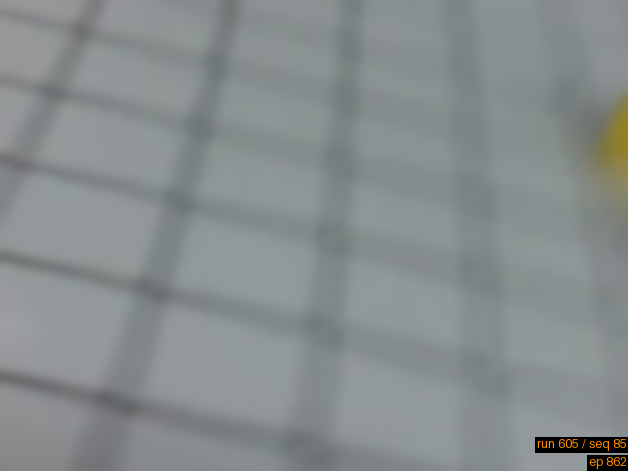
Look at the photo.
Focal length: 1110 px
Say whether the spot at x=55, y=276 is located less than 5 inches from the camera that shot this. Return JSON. {"result": false}
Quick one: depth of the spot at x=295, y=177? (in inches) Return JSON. {"result_in": 13.8}
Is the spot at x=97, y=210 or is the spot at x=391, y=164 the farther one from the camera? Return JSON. {"result": "spot at x=391, y=164"}
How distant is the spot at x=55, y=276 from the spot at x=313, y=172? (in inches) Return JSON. {"result_in": 3.8}
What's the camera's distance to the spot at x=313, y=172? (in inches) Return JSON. {"result_in": 14.0}
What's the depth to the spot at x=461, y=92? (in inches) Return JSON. {"result_in": 16.5}
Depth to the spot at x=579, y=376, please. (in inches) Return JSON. {"result_in": 12.4}
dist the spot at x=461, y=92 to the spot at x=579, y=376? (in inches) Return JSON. {"result_in": 5.6}
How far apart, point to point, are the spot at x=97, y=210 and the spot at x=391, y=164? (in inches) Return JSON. {"result_in": 4.1}
